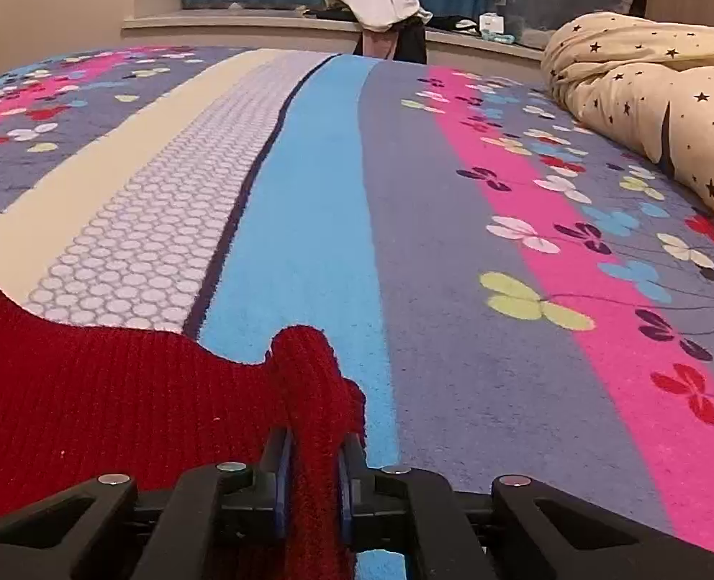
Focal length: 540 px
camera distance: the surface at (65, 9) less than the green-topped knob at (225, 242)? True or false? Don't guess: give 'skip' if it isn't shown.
skip
Give a pixel on the rolled cream quilt, and its distance along the optical axis in millimetres. Don't guess: give 'skip' if it isn't shown.
(702, 145), 583 millimetres
